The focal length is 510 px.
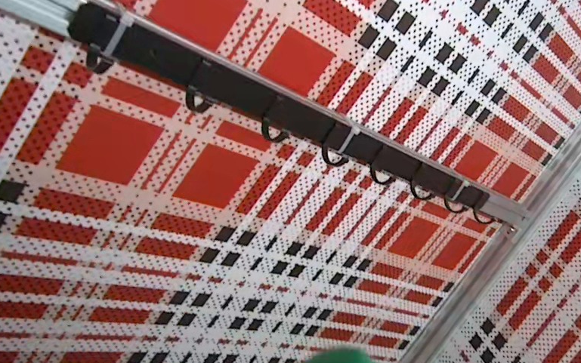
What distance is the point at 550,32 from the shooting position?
2.079 ft

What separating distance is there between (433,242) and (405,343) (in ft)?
0.797

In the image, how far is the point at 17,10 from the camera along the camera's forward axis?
36.1 centimetres

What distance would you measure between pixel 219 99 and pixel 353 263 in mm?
396

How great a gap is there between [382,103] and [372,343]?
490mm

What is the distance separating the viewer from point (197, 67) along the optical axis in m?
0.432

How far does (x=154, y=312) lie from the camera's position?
0.672 m

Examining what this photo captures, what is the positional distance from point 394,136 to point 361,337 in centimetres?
40.1

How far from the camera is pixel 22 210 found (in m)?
0.509

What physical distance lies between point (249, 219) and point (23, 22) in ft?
1.044

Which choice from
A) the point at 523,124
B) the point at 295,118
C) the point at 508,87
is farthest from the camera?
the point at 523,124

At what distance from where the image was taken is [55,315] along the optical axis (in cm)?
60.9

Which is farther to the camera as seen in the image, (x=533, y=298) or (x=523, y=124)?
(x=533, y=298)

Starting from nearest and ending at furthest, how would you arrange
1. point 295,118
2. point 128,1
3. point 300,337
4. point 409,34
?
point 128,1, point 295,118, point 409,34, point 300,337

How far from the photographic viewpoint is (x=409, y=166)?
0.620 metres

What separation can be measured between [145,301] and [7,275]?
152 mm

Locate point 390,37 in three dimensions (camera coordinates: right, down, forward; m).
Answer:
(0.112, -0.148, 0.534)

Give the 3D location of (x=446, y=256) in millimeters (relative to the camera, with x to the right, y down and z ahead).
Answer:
(272, 118, 865)

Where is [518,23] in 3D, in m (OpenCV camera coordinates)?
(0.293, -0.188, 0.599)

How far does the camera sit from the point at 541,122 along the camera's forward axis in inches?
29.43

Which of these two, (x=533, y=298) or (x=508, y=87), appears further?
(x=533, y=298)

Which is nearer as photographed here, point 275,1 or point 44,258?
point 275,1

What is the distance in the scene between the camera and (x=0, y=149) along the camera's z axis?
1.518 ft
